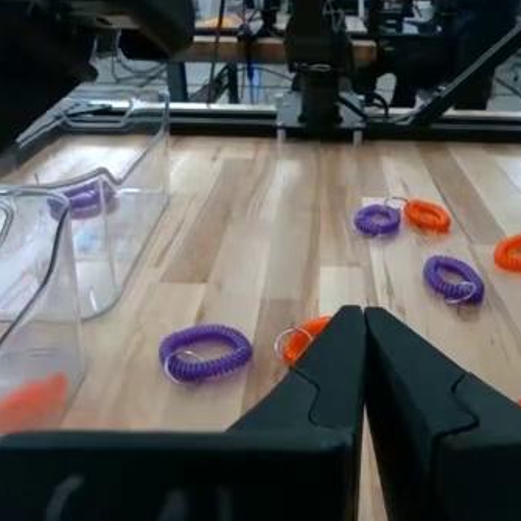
(1) If a grasp were aimed at the exact centre of this view, on which side of the gripper would the purple spring keychain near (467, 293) be, right or left?
Solution: right
(2) Is it accurate to tell a viewer of this photo that the purple spring keychain sits on the right side of the purple coil near (190, 372)?
Solution: yes
(3) Looking at this photo's reflection in a mirror, which side of the picture is the orange coil near (518, 254) on, left or right?
Solution: left
(4) If the orange coil near (518, 254) and the purple coil near (190, 372) were accidentally swapped, on which side of the purple coil near (190, 372) would the orange coil near (518, 254) then be, right or left?
Solution: left
